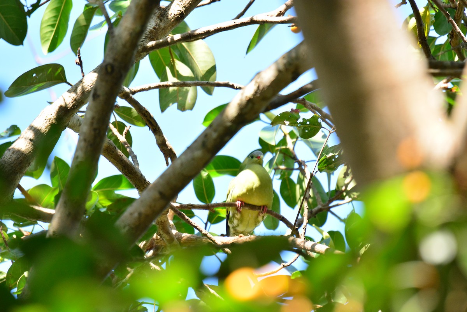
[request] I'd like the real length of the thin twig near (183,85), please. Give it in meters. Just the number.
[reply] 0.295
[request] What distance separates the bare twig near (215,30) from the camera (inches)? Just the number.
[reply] 56.2
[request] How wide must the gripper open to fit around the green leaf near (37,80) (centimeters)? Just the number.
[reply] 5.9
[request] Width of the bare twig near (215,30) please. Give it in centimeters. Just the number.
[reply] 2.1
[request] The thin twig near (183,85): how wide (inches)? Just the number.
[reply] 0.6
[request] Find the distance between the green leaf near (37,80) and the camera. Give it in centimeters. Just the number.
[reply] 154.4
